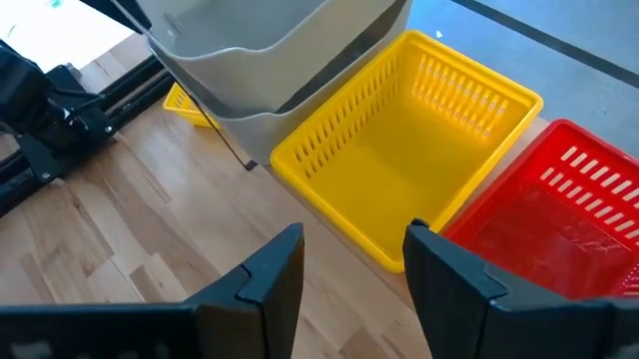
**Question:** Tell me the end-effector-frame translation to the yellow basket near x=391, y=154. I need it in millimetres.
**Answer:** right by 47 mm, down by 22 mm, forward by 176 mm

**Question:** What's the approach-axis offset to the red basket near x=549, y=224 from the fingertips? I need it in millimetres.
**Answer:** 123 mm

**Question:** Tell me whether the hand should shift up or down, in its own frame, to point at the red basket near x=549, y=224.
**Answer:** down

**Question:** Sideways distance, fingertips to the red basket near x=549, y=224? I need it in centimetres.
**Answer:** right by 16.1 cm

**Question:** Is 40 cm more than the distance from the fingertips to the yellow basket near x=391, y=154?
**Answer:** yes

